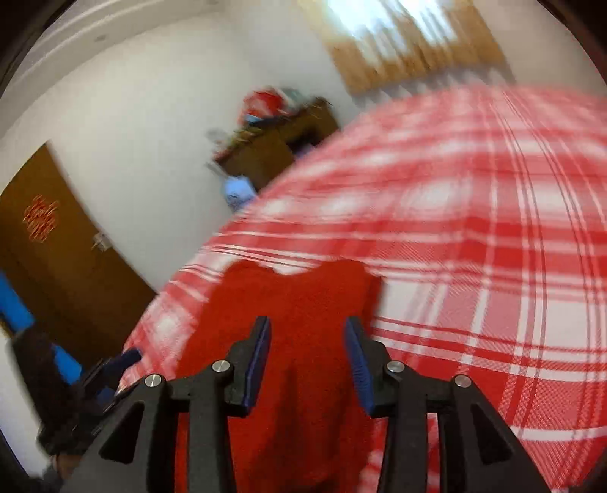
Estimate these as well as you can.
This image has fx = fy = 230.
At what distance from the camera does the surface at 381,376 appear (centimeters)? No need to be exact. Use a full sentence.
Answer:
From the lens, the surface at 381,376 is about 7 cm away.
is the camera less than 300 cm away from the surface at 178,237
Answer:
yes
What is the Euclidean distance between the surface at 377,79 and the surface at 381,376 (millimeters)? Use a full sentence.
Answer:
The distance from the surface at 377,79 to the surface at 381,376 is 2092 mm.
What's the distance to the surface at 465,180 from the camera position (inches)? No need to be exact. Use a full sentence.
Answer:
The depth of the surface at 465,180 is 8 in.
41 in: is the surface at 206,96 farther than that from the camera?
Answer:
yes
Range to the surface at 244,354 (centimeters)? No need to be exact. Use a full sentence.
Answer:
From where the picture was taken, the surface at 244,354 is about 9 cm away.
